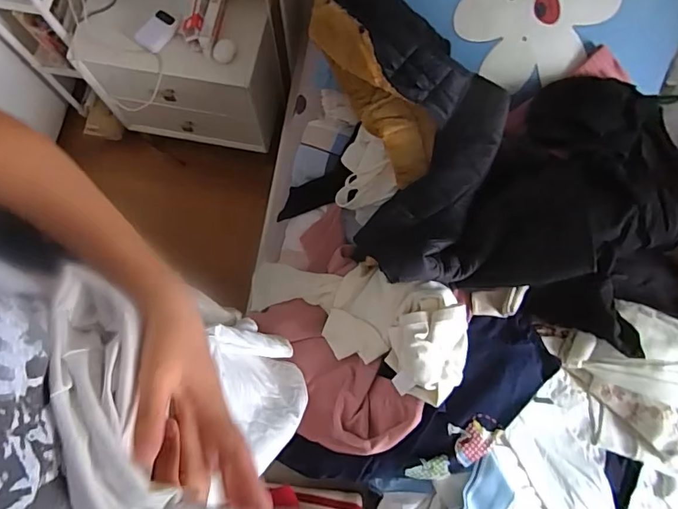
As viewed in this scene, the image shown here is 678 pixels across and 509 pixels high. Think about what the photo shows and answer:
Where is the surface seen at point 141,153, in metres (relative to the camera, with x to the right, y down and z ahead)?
(-0.616, -0.314, 1.405)

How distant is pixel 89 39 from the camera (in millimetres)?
1030

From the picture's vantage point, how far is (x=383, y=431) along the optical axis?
28.09 inches

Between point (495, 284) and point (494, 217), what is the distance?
0.115m

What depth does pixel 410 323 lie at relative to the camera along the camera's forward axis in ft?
2.312

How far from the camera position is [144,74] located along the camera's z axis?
1.044 m

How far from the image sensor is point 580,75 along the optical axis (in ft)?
2.487

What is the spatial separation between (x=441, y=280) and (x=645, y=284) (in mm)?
375

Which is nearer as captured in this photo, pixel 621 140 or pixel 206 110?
pixel 621 140

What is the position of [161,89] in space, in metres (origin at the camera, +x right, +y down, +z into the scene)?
(-0.433, -0.403, 1.102)

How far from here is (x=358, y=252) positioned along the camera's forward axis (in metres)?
0.861

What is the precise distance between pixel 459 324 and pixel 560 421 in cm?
24.6

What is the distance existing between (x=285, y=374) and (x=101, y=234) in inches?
19.02

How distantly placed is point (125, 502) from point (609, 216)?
0.727 meters

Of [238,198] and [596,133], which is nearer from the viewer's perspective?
[596,133]

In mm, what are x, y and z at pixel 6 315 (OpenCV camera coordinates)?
(-175, 32, 234)

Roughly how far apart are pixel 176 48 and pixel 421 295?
2.594ft

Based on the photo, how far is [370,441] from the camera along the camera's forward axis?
0.709 meters

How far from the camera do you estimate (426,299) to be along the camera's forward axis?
0.737 m

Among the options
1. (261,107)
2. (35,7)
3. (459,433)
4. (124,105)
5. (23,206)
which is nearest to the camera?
(23,206)

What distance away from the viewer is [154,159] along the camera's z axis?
1.414 metres

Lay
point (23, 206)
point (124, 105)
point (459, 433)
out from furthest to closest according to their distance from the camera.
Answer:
point (124, 105) → point (459, 433) → point (23, 206)

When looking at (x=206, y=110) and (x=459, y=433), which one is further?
(x=206, y=110)
